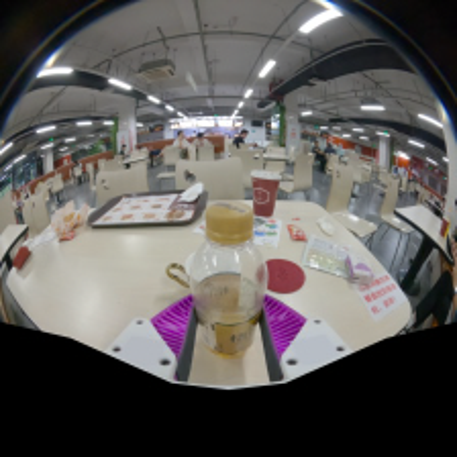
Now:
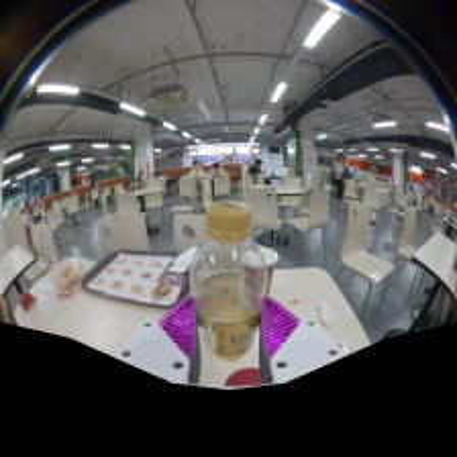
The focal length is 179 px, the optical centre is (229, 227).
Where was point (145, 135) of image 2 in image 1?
[129, 110]
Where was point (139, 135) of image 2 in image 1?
[123, 110]
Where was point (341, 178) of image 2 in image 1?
[324, 153]
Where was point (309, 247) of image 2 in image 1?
hidden
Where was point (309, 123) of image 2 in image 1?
[294, 99]
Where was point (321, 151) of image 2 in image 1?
[305, 127]
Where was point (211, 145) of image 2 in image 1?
[193, 119]
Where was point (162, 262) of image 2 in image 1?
[169, 197]
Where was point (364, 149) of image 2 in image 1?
[349, 129]
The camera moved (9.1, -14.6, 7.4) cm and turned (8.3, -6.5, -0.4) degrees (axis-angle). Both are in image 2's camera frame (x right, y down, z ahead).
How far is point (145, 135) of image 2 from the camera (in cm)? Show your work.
Same point in image 1: (129, 110)
Lens distortion: too large to triangulate
Estimated depth: about 580.1 cm
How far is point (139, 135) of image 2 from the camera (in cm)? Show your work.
Same point in image 1: (123, 110)
Lens distortion: too large to triangulate
Estimated depth: about 578.1 cm
